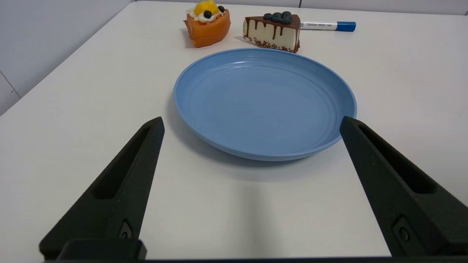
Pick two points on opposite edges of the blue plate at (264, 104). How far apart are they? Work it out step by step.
Actual span ≈ 18.9 cm
Edges: (173, 96), (356, 113)
Apparent span = √((356 - 173)² + (113 - 96)²) = 184 px
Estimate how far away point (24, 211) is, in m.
0.18
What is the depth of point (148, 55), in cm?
37.1
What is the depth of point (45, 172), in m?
0.21
